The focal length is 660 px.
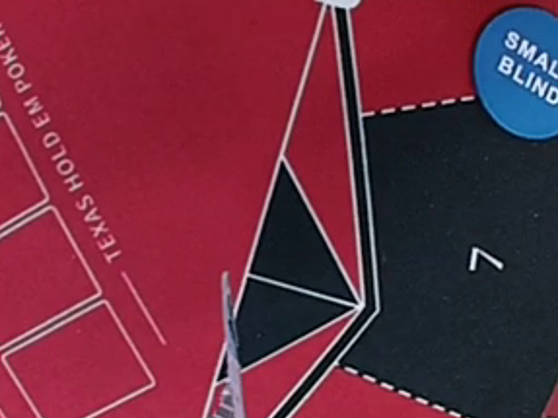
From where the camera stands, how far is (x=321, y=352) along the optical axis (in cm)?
23.0

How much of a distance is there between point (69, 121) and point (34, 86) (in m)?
0.018

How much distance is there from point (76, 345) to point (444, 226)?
5.39 inches

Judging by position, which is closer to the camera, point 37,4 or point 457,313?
point 37,4

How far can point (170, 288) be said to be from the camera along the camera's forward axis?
0.224 m

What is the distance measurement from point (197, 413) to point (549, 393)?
0.450 ft

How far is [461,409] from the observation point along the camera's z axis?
238 mm

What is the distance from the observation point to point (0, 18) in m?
0.211

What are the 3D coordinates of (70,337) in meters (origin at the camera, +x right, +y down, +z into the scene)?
(-0.073, 0.045, 0.221)

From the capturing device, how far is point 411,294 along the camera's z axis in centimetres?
23.2

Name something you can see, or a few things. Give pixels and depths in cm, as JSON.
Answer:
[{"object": "mat", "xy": [448, 271], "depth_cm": 23.3}]

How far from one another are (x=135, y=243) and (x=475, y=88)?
0.434 ft

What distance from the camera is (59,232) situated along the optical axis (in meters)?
0.218

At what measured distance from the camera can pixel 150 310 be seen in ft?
0.733

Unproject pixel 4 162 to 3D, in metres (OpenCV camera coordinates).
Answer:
(-0.095, -0.016, 0.215)

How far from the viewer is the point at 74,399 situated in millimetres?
223
